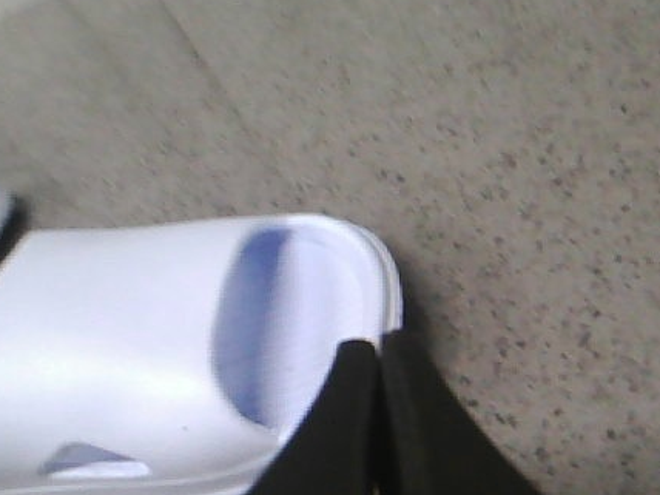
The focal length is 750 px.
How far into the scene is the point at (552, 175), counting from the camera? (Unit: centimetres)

about 25.0 cm

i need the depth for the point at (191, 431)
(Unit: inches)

about 8.0 in

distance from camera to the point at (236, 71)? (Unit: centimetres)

about 39.5 cm

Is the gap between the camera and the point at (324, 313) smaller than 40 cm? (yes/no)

yes

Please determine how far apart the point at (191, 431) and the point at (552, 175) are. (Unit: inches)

about 5.5 in

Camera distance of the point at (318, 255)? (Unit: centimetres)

about 24.9 cm

